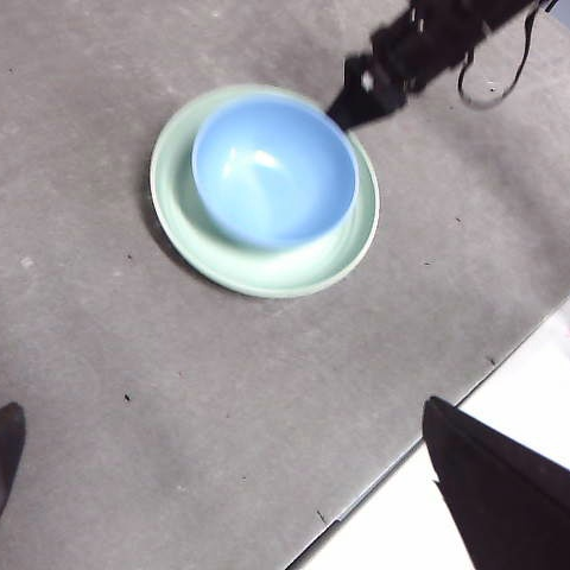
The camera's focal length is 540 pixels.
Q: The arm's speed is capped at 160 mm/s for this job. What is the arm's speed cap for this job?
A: The arm's speed is capped at 160 mm/s.
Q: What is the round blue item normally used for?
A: Holding or serving food
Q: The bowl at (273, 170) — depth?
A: 20.3 in.
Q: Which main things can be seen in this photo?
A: Bowl, plate, grey surface, black robot parts
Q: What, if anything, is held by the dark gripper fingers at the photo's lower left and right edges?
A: Nothing
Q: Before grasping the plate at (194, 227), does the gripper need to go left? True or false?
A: True.
